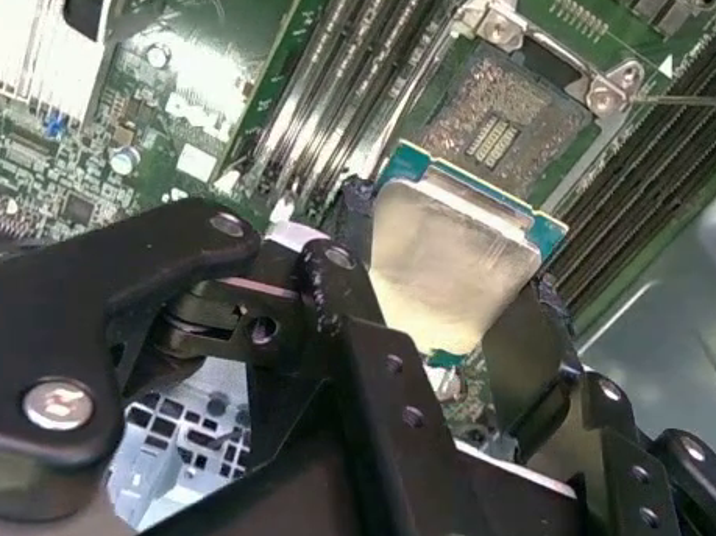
- What's the camera depth reading for the cpu at (448,275)?
1. 0.15 meters
2. 0.29 meters
3. 0.07 meters
- 1.
- Estimate how far from the lens the surface at (616,354) is.
1. 0.26 meters
2. 0.56 meters
3. 0.38 meters
- 1.
- What is the distance between the camera and the surface at (513,410)?
1. 0.08 meters
2. 0.13 meters
- 2.
- How far do you reckon the surface at (138,126) is from the cpu at (448,275)?
1. 0.24 meters
2. 0.16 meters
- 2.
- Order the surface at (423,432) and the surface at (10,176) by distance to the camera: which is closest?
1. the surface at (423,432)
2. the surface at (10,176)
- 1.
- nearer the camera? the surface at (108,524) or the surface at (576,267)
1. the surface at (108,524)
2. the surface at (576,267)
- 1.
